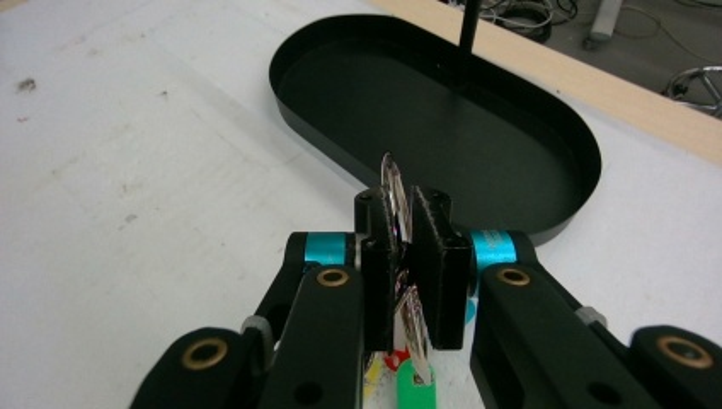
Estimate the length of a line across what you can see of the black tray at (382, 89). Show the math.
True size ≈ 29.8 cm
Edge pixels: (279, 49), (584, 201)
Size in pixels = sqrt((584 - 279)^2 + (201 - 49)^2) = 341 px
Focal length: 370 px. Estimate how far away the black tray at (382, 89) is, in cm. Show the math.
Depth = focal length * true size / size in pixels = 370 * 29.8 / 341 = 32.3 cm
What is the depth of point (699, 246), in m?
0.260
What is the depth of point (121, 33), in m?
0.429
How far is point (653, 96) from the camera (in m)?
0.362
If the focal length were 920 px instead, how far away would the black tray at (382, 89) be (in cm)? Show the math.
Depth = focal length * true size / size in pixels = 920 * 29.8 / 341 = 80.4 cm
